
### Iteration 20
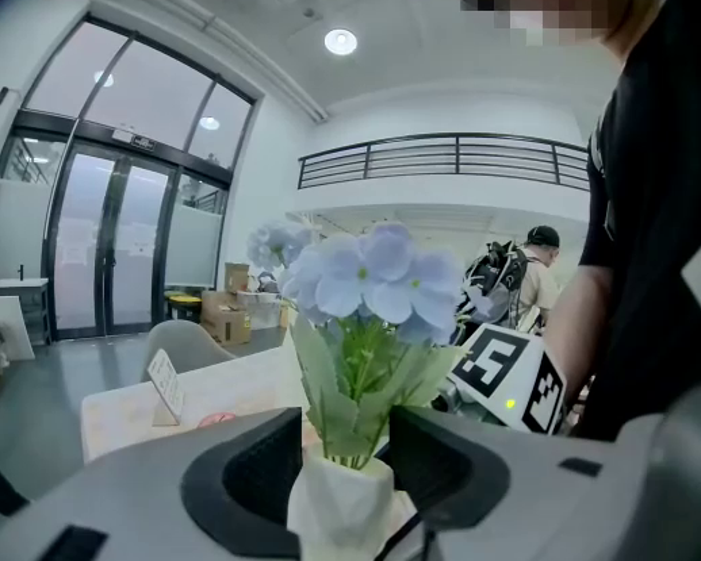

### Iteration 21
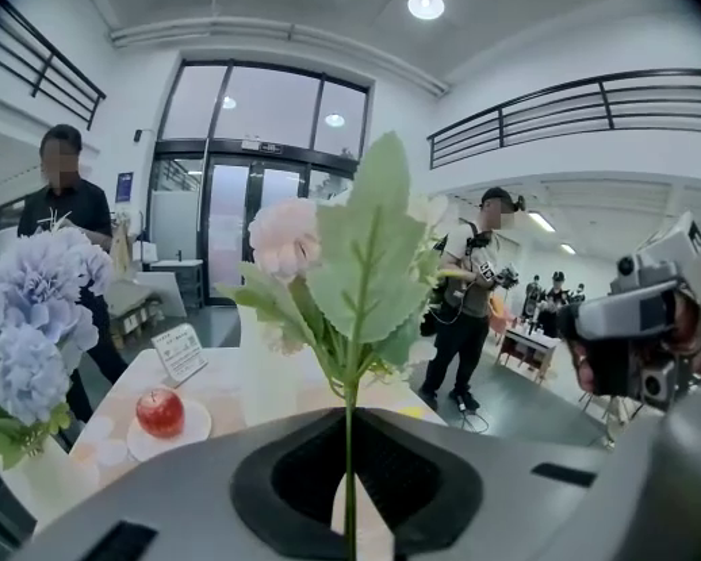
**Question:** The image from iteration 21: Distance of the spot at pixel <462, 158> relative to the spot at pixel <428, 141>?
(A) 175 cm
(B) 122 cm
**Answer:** (B)

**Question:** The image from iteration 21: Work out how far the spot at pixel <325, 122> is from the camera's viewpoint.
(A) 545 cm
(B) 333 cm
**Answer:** (B)

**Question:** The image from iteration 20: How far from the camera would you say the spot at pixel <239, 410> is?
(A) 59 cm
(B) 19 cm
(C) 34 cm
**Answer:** (C)

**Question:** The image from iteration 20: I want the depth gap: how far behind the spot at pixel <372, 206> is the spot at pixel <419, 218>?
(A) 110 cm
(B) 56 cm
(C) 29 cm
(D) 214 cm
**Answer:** (B)

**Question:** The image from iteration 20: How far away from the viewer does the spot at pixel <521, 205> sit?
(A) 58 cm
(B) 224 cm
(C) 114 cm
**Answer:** (B)

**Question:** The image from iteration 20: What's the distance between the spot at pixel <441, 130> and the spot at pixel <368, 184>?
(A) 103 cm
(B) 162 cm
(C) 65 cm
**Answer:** (B)

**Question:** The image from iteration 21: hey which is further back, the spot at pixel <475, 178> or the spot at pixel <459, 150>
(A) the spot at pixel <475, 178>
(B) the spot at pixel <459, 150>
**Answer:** (B)

